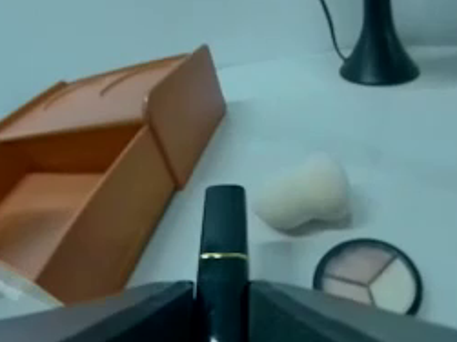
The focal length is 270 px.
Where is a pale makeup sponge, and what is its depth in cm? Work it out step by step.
Location: (308, 193)
Endpoints: (295, 168), (306, 223)
Size in pixels = √((306 - 295)² + (223 - 168)²) = 56 px
Real size ≈ 3.2 cm
Depth = focal length × real size / size in pixels = 270 × 3.2 / 56 = 15.4 cm
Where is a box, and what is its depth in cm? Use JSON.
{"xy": [70, 193], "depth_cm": 24.9}
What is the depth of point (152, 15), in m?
0.447
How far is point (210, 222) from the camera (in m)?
0.121
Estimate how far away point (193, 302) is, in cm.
10.4
